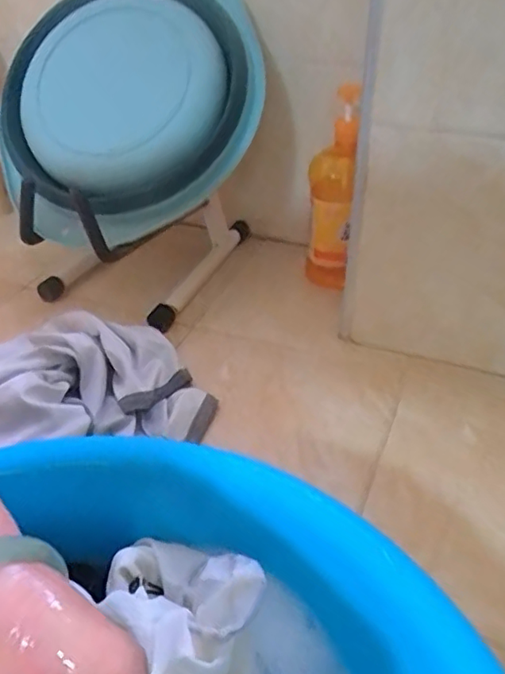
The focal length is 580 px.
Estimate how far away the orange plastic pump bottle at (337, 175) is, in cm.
82.2
